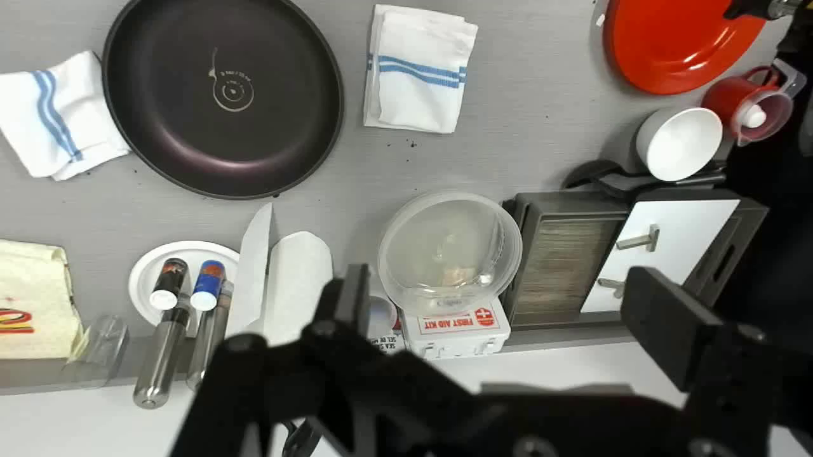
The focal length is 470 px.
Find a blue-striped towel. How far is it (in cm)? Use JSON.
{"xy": [67, 120], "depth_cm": 64.1}
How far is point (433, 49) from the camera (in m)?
0.687
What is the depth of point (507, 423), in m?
0.077
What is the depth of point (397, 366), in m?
0.094
